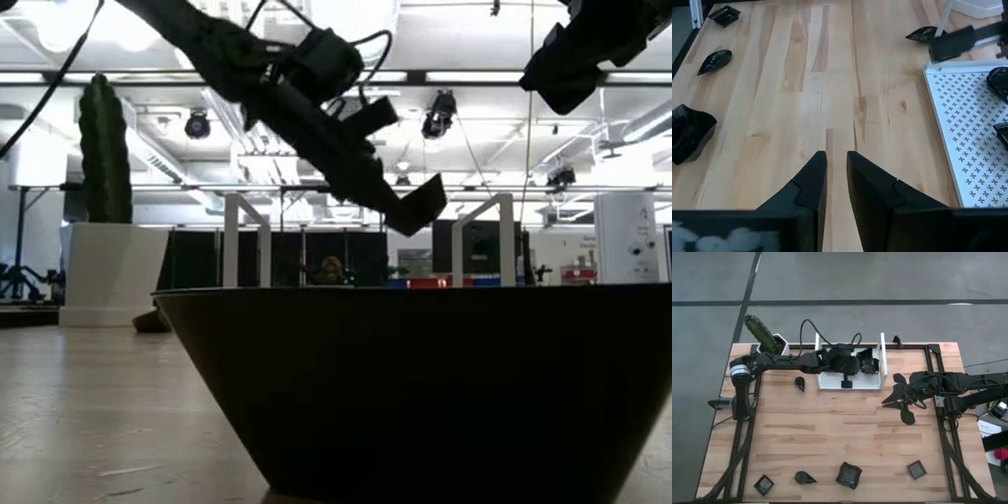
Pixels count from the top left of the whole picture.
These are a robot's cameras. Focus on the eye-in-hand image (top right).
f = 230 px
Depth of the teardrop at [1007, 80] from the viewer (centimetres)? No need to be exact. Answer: 38 centimetres.
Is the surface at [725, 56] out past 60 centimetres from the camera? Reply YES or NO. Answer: NO.
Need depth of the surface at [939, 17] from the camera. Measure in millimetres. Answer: 520 millimetres.
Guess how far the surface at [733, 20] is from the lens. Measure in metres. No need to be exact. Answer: 0.54 metres.
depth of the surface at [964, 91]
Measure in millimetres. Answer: 397 millimetres.
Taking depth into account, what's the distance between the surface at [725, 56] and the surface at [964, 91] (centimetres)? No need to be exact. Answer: 46 centimetres.
